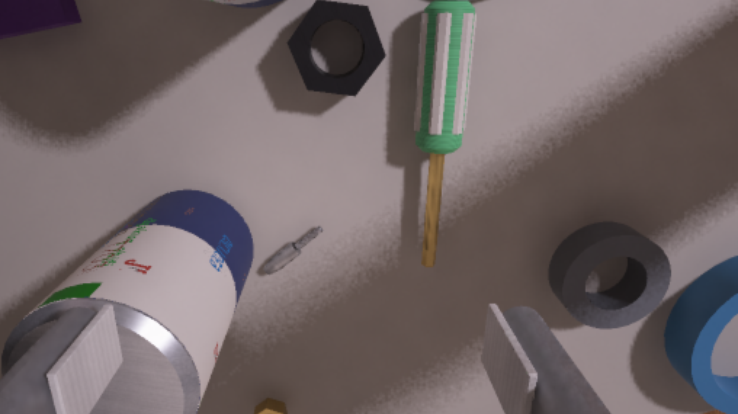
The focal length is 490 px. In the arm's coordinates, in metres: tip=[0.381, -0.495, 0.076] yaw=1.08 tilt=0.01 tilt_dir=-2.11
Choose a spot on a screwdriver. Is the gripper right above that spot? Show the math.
Screwdriver: at (442, 98)
Going straight down, the gripper lands at: (318, 193)
Offset right in the picture: about 0.058 m
Offset up in the picture: about 0.053 m
Picture right, in the arm's axes = (cos(yaw), sin(yaw)) = (cos(1.08), sin(1.08)) = (0.471, 0.882)
Picture up, in the arm's axes = (-sin(yaw), cos(yaw)) = (-0.882, 0.471)
Move = offset right * picture right + offset up * picture up = 0.058 * (0.471, 0.882) + 0.053 * (-0.882, 0.471) = (-0.019, 0.076) m
Goal = tip + move = (0.381, -0.495) + (-0.019, 0.076) = (0.362, -0.419) m
Distance to move = sqrt((-0.019)^2 + 0.076^2) = 0.078 m
Lined up (within 0.02 m)? 0.078 >= 0.02, so no
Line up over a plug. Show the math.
Plug: at (289, 252)
Going straight down, the gripper lands at: (318, 193)
Offset right in the picture: about -0.015 m
Offset up in the picture: about -0.031 m
Picture right, in the arm's axes = (cos(yaw), sin(yaw)) = (cos(1.08), sin(1.08)) = (0.471, 0.882)
Picture up, in the arm's axes = (-sin(yaw), cos(yaw)) = (-0.882, 0.471)
Move = offset right * picture right + offset up * picture up = -0.015 * (0.471, 0.882) + (-0.031) * (-0.882, 0.471) = (0.020, -0.028) m
Goal = tip + move = (0.381, -0.495) + (0.020, -0.028) = (0.401, -0.523) m
Distance to move = sqrt(0.020^2 + (-0.028)^2) = 0.034 m
Lined up before moving (within 0.02 m)? 0.034 >= 0.02, so no
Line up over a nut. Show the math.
Nut: at (302, 48)
Going straight down, the gripper lands at: (318, 193)
Offset right in the picture: about -0.005 m
Offset up in the picture: about 0.075 m
Picture right, in the arm's axes = (cos(yaw), sin(yaw)) = (cos(1.08), sin(1.08)) = (0.471, 0.882)
Picture up, in the arm's axes = (-sin(yaw), cos(yaw)) = (-0.882, 0.471)
Move = offset right * picture right + offset up * picture up = -0.005 * (0.471, 0.882) + 0.075 * (-0.882, 0.471) = (-0.069, 0.031) m
Goal = tip + move = (0.381, -0.495) + (-0.069, 0.031) = (0.312, -0.464) m
Distance to move = sqrt((-0.069)^2 + 0.031^2) = 0.076 m
Lined up before moving (within 0.02 m)? 0.076 >= 0.02, so no
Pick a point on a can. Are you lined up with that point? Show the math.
Can: at (157, 315)
Going straight down, the gripper lands at: (318, 193)
Offset right in the picture: about -0.047 m
Offset up in the picture: about -0.004 m
Picture right, in the arm's axes = (cos(yaw), sin(yaw)) = (cos(1.08), sin(1.08)) = (0.471, 0.882)
Picture up, in the arm's axes = (-sin(yaw), cos(yaw)) = (-0.882, 0.471)
Move = offset right * picture right + offset up * picture up = -0.047 * (0.471, 0.882) + (-0.004) * (-0.882, 0.471) = (-0.019, -0.043) m
Goal = tip + move = (0.381, -0.495) + (-0.019, -0.043) = (0.362, -0.538) m
Distance to move = sqrt((-0.019)^2 + (-0.043)^2) = 0.047 m
Lined up (within 0.02 m)? 0.047 >= 0.02, so no
